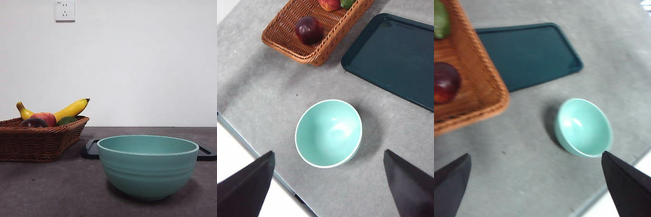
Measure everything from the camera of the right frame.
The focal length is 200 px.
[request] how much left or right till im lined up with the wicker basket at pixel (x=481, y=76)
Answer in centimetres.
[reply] Roughly 10.1 cm left for the wicker basket at pixel (x=481, y=76).
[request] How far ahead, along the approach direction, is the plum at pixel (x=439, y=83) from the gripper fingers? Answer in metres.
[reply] The plum at pixel (x=439, y=83) is 0.194 m ahead.
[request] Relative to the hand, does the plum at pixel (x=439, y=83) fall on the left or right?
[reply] Left.
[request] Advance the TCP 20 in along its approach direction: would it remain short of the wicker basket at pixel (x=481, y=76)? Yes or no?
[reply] No.
